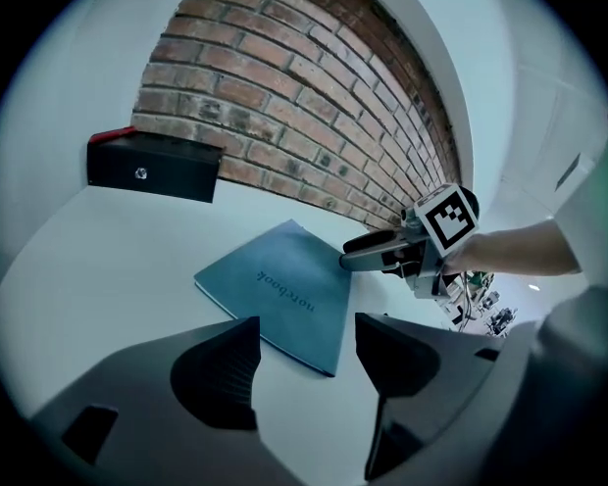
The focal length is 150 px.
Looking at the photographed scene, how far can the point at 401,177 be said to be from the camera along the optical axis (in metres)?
0.573

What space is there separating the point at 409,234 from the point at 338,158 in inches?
13.82

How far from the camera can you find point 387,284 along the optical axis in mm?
291

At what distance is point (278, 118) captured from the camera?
291mm

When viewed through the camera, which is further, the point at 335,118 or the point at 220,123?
the point at 335,118

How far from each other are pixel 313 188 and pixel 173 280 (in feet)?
1.411

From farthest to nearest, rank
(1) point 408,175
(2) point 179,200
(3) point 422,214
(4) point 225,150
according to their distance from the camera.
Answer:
(1) point 408,175, (4) point 225,150, (2) point 179,200, (3) point 422,214

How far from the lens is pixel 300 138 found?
1.124 feet

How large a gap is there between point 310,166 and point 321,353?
43.4 cm

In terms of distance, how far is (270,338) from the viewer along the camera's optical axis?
0.365ft

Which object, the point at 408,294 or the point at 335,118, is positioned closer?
the point at 408,294

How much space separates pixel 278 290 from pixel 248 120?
36.6cm

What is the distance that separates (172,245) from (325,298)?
0.621ft

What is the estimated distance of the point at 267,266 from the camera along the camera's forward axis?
175 millimetres

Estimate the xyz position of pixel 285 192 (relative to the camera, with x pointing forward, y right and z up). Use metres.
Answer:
(0.430, -0.055, 0.151)

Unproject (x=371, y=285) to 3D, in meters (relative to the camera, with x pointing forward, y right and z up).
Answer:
(0.257, 0.126, -0.080)

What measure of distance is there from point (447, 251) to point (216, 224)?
0.304 metres

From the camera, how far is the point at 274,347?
109mm

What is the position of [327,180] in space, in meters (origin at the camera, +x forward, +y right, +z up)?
(0.455, 0.074, 0.202)

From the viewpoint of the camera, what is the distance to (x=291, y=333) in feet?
0.404

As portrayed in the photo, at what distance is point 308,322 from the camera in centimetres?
14.0

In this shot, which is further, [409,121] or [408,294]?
[409,121]

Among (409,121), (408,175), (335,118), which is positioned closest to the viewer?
(335,118)
